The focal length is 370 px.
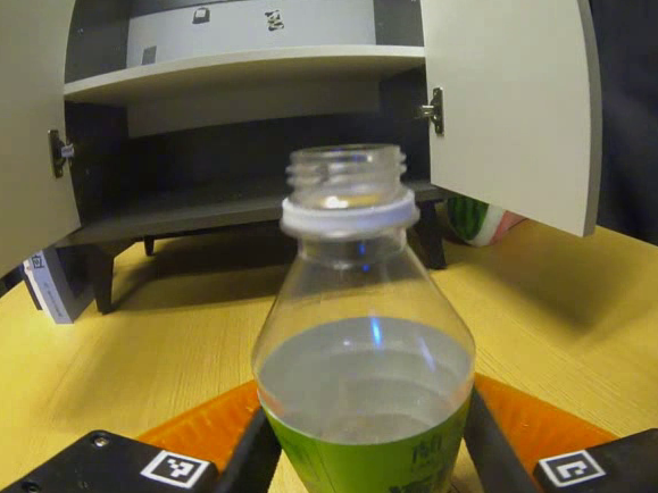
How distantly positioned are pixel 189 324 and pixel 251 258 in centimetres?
19.3

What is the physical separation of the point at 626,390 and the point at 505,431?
22.5cm

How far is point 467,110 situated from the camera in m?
0.304

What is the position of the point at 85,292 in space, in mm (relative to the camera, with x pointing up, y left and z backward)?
(-77, 341, -421)

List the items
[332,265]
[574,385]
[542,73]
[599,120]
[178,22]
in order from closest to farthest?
[332,265]
[599,120]
[542,73]
[574,385]
[178,22]

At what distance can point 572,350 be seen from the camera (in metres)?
0.265

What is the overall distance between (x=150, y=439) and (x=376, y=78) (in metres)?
0.592

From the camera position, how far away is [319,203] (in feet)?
0.248

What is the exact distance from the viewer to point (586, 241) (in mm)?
475

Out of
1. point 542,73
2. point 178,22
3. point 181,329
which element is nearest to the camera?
point 542,73

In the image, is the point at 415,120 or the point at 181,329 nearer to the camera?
the point at 181,329

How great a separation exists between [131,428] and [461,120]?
1.428 feet

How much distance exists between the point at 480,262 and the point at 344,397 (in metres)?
0.422

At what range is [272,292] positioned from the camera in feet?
1.485

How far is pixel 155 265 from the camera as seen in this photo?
55.2 cm

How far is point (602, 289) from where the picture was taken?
0.345 meters

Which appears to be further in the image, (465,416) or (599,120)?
(599,120)

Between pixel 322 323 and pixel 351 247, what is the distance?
2.4 centimetres

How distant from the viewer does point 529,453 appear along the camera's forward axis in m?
0.075

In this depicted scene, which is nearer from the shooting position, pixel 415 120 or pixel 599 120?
pixel 599 120

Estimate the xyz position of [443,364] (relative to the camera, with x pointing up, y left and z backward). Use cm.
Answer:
(-3.7, -3.0, -9.1)

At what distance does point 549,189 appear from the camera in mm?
220

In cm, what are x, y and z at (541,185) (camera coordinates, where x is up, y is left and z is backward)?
(4.9, -15.4, -22.9)
